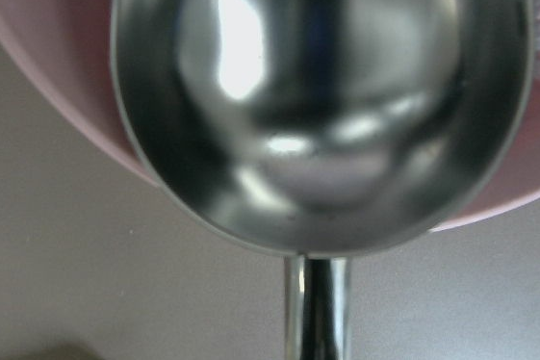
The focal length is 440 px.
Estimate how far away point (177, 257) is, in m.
0.233
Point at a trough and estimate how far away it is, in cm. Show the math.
Position in the image: (321, 81)
Edge pixels: (136, 148), (505, 148)
Span in pixels = 505 - 136 = 369 px
Real span ≈ 10.4 cm
Depth = focal length × real span / span in pixels = 440 × 10.4 / 369 = 12.4 cm
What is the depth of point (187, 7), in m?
0.115
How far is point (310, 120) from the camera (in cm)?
12.2
